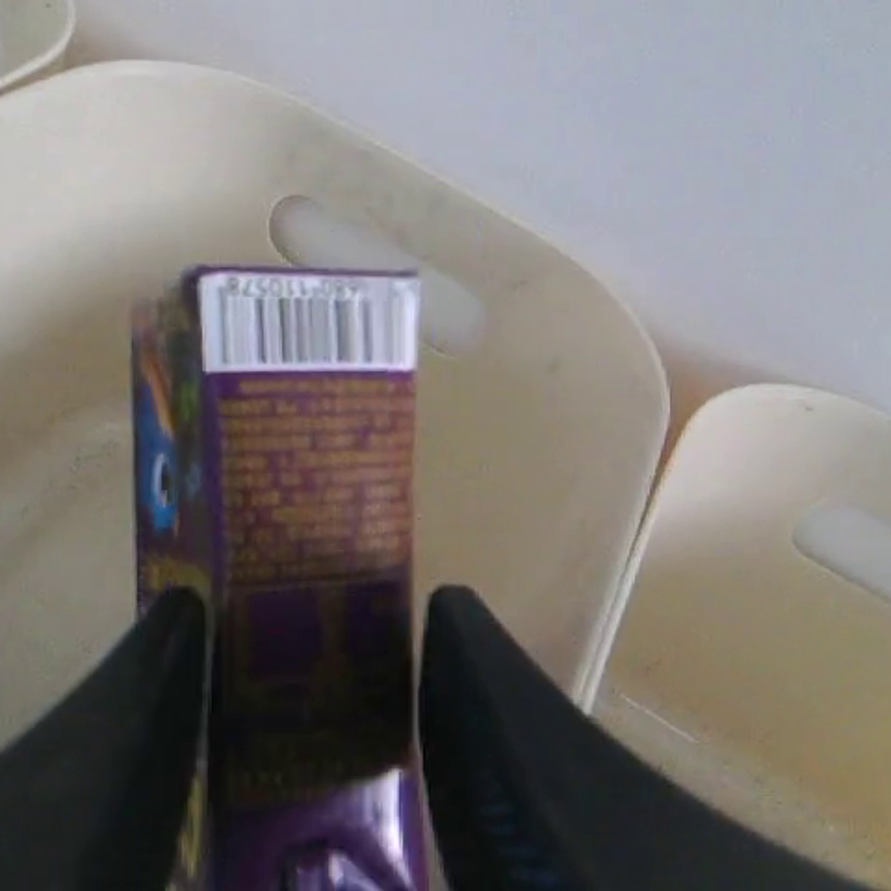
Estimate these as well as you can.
offset to the purple carton at x=309, y=483, gripper frame (millimetres; use signs: + is left and up and forward) ... (+1, +27, -5)
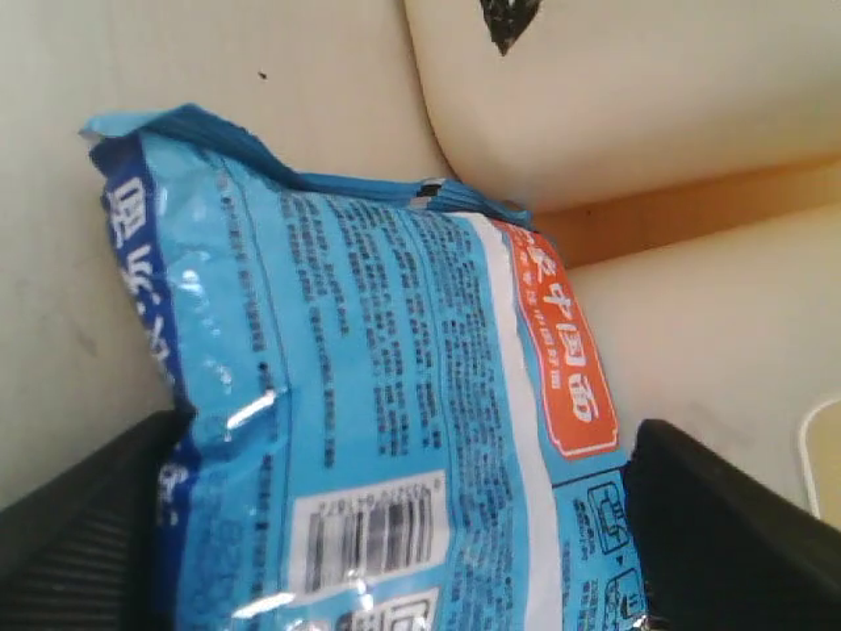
offset to the packet at x=396, y=381, gripper frame (millimetres; use signs: + is left and up and forward) ... (+4, +13, +6)
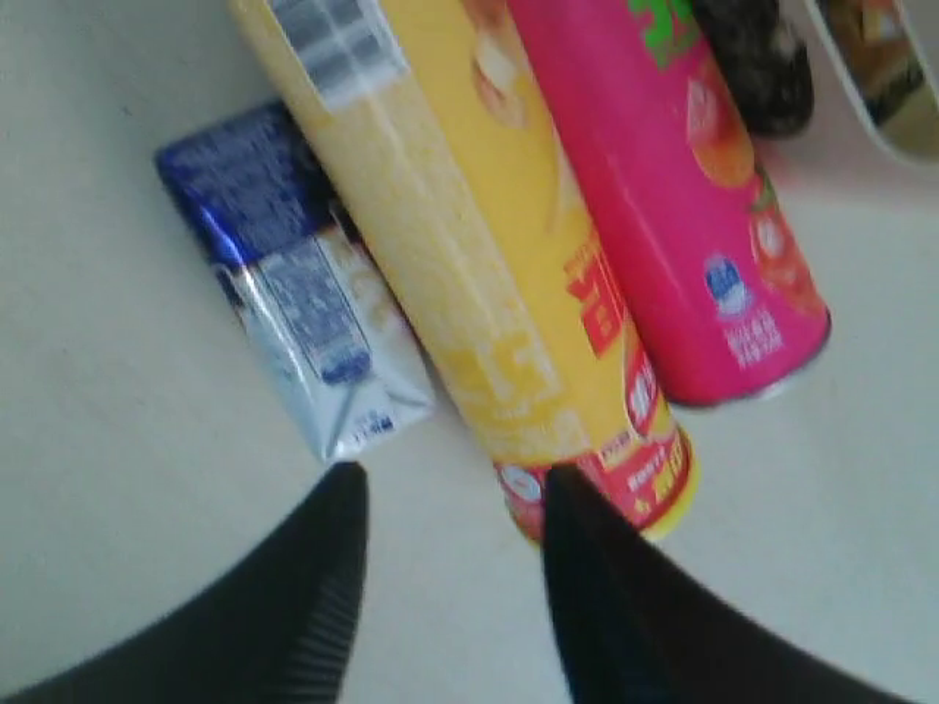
offset to the carton at x=295, y=280, gripper frame (millimetres; count left and up and forward as positive) ... (+49, +8, +105)
